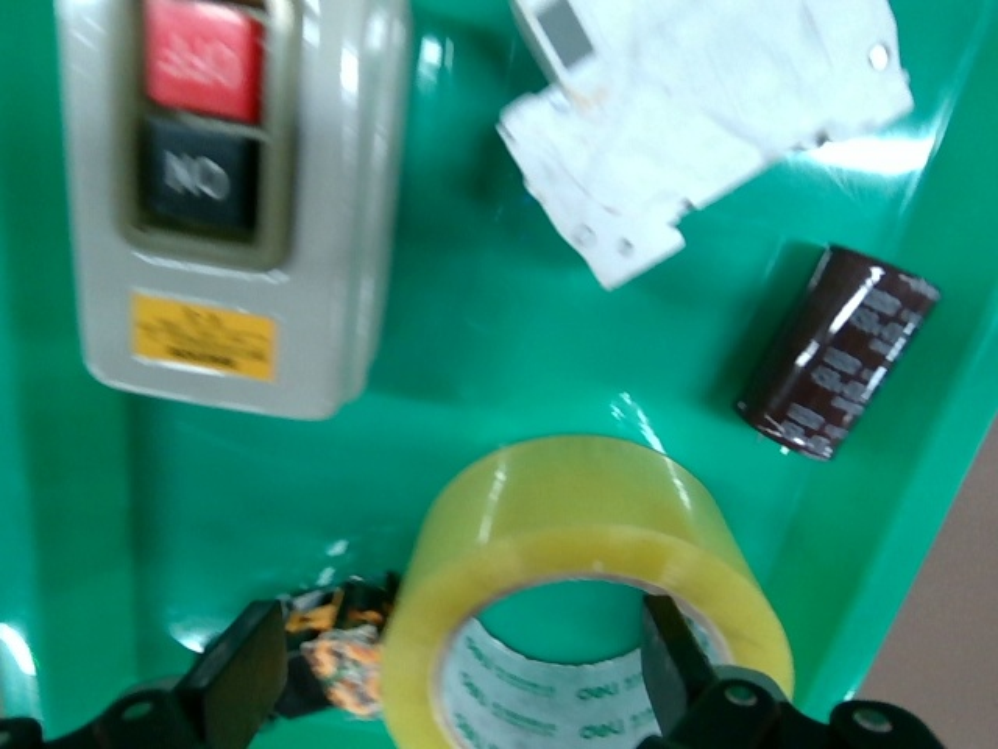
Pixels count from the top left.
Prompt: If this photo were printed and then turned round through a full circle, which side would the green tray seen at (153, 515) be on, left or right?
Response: left

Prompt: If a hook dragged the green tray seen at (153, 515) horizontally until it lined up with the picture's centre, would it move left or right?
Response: right

